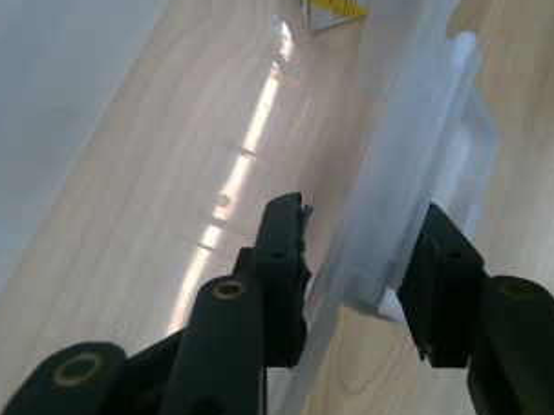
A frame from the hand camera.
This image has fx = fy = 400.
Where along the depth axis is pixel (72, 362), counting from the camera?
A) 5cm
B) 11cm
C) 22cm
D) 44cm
A) 5cm
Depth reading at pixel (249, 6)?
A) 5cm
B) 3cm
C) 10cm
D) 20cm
D) 20cm
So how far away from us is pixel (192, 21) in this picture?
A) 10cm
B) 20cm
B) 20cm
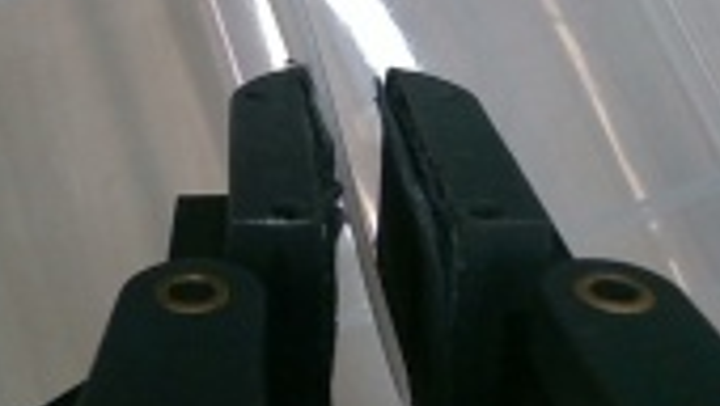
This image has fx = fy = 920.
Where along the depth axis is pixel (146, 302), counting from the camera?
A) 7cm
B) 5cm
A) 7cm
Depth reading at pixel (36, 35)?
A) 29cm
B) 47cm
A) 29cm
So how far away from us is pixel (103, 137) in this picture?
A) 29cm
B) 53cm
A) 29cm
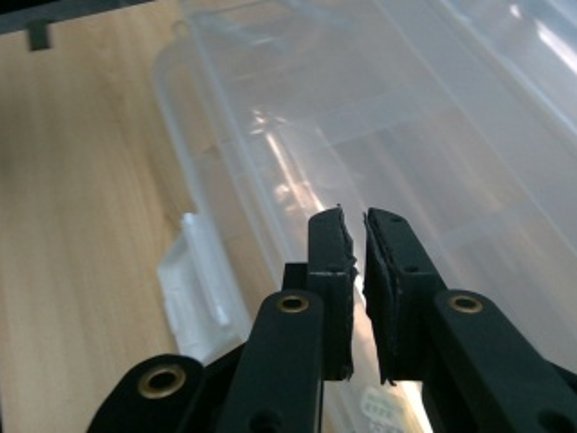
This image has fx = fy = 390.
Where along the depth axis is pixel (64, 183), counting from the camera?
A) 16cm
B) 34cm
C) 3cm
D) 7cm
B) 34cm
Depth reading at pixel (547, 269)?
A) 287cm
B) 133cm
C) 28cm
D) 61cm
C) 28cm
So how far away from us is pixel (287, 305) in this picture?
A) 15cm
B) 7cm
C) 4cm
B) 7cm
